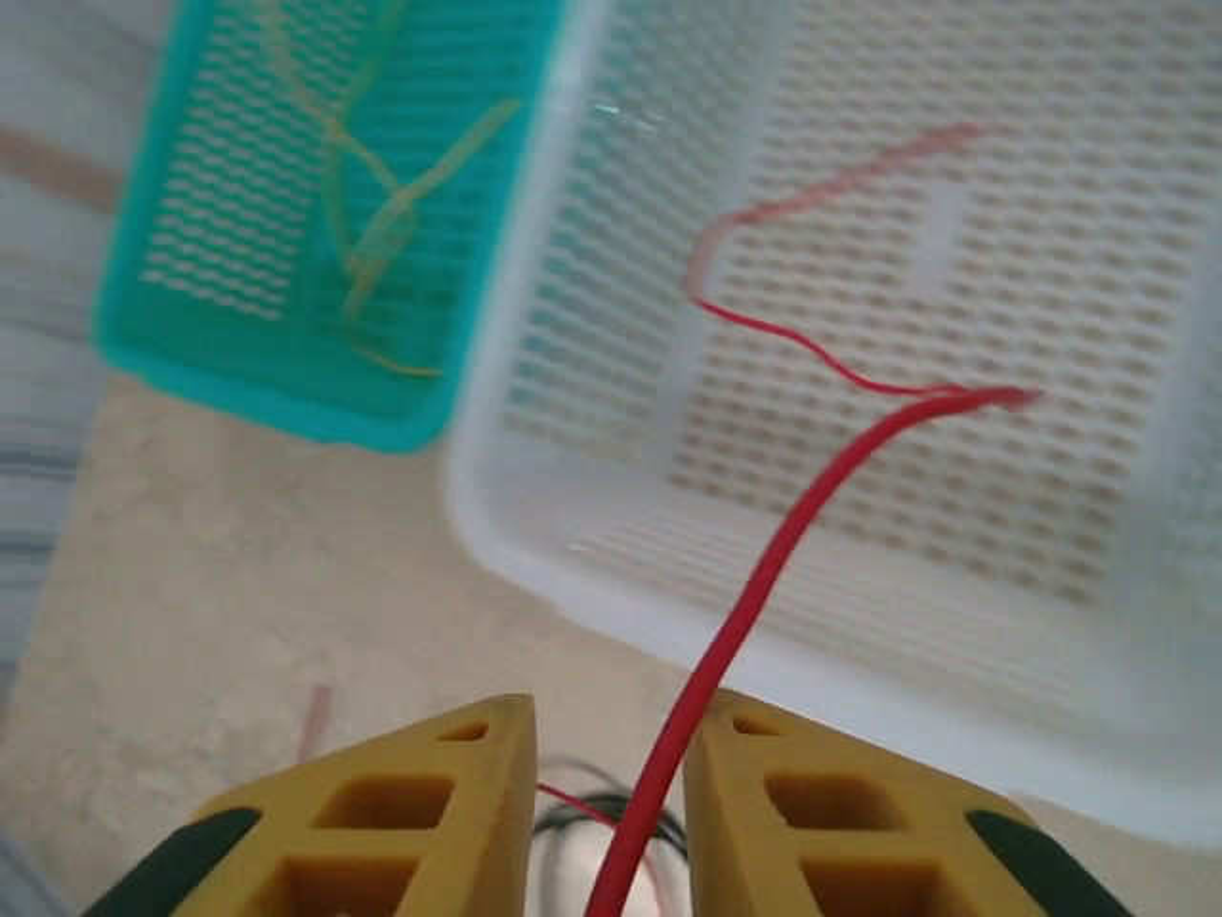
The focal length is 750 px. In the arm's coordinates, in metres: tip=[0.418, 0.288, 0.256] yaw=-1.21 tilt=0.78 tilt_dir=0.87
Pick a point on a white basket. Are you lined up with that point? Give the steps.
White basket: pixel (999, 606)
Spot straight below the gripper: (822, 656)
Offset right in the image ~ 0.048 m
Offset up in the image ~ 0.014 m
Image right, in the arm's axes = (cos(yaw), sin(yaw)) = (cos(-1.21), sin(-1.21)) = (0.353, -0.936)
Image up, in the arm's axes = (-sin(yaw), cos(yaw)) = (0.936, 0.353)
Move = offset right * image right + offset up * image up = 0.048 * (0.353, -0.936) + 0.014 * (0.936, 0.353) = (0.030, -0.040) m
New position = tip + move = (0.418, 0.288) + (0.030, -0.040) = (0.448, 0.248) m
Distance to move = sqrt(0.030**2 + (-0.040)**2) = 0.050 m
Lined up (within 0.02 m)? 0.050 >= 0.02, so no
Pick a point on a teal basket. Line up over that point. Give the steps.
Teal basket: pixel (226, 285)
Spot straight below the gripper: (822, 656)
Offset right in the image ~ -0.348 m
Offset up in the image ~ 0.200 m
Image right, in the arm's axes = (cos(yaw), sin(yaw)) = (cos(-1.21), sin(-1.21)) = (0.353, -0.936)
Image up, in the arm's axes = (-sin(yaw), cos(yaw)) = (0.936, 0.353)
Move = offset right * image right + offset up * image up = -0.348 * (0.353, -0.936) + 0.200 * (0.936, 0.353) = (0.064, 0.396) m
New position = tip + move = (0.418, 0.288) + (0.064, 0.396) = (0.482, 0.684) m
Distance to move = sqrt(0.064**2 + 0.396**2) = 0.401 m
Lined up before moving (within 0.02 m)? 0.401 >= 0.02, so no
